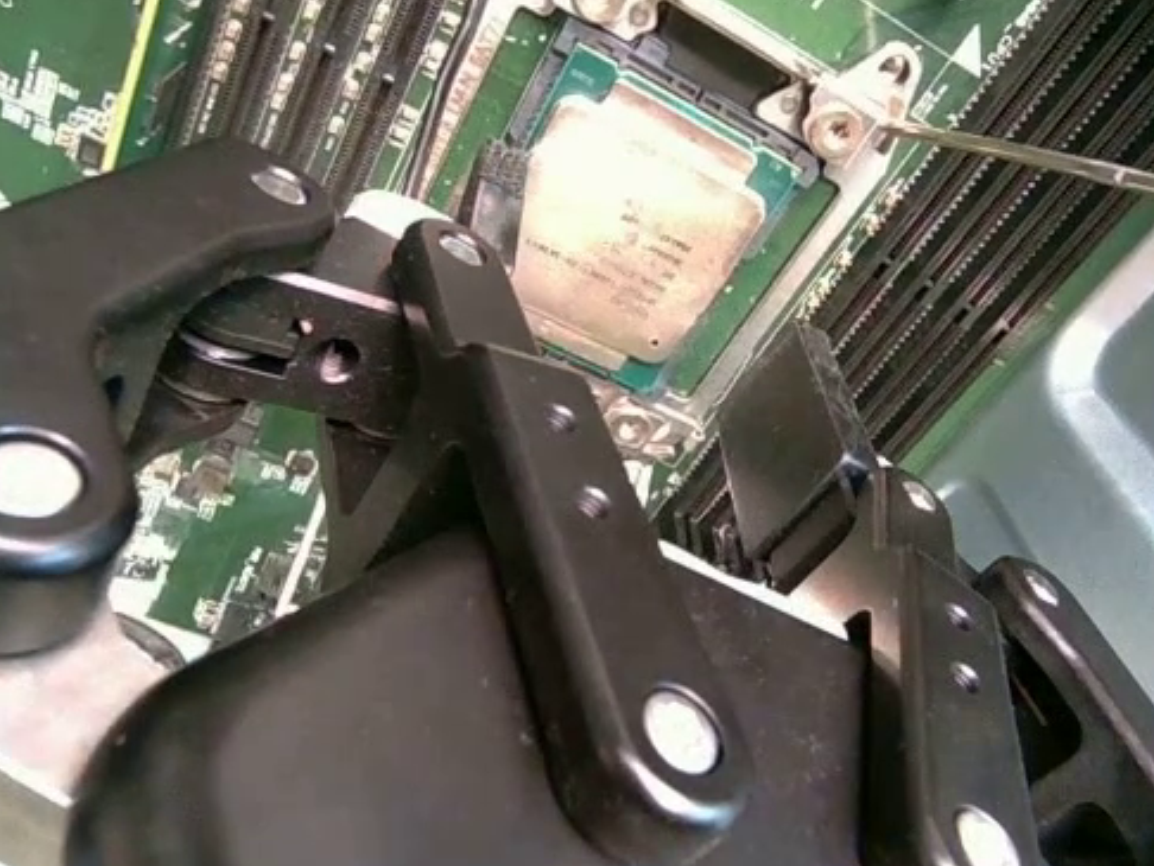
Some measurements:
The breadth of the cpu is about 4.2 cm.
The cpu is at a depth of 16.8 cm.
